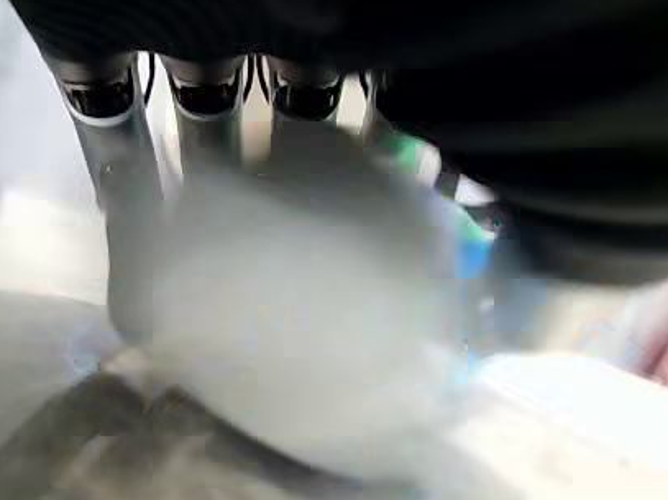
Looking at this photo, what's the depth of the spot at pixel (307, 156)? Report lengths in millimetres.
117 millimetres
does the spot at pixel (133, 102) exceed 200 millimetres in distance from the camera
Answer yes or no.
no
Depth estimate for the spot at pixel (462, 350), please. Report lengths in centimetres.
12.1 centimetres
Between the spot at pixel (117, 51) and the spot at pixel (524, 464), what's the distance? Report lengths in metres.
0.119 metres
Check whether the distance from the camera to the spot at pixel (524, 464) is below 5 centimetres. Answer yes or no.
no
